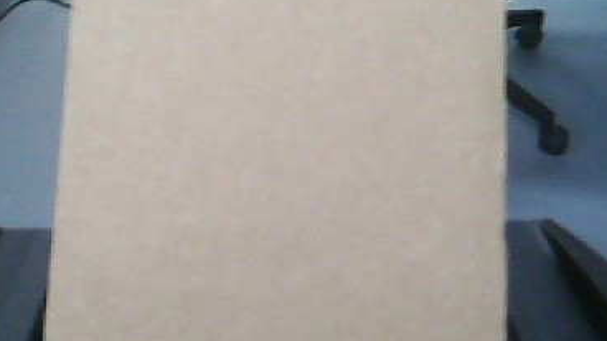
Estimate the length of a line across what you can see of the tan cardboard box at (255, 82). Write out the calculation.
Physical size ~ 4.2 cm
Opposite edges: (70, 82), (502, 82)
Size in the image = 502 - 70 = 432 px
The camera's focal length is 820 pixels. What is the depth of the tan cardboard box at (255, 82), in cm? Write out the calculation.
Depth = focal length * physical size / size in the image = 820 * 4.2 / 432 = 8.0 cm
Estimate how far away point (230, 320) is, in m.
0.078
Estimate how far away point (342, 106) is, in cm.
7.9
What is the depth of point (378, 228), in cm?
7.8
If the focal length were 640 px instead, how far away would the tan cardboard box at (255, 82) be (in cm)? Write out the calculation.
Depth = focal length * physical size / size in the image = 640 * 4.2 / 432 = 6.2 cm
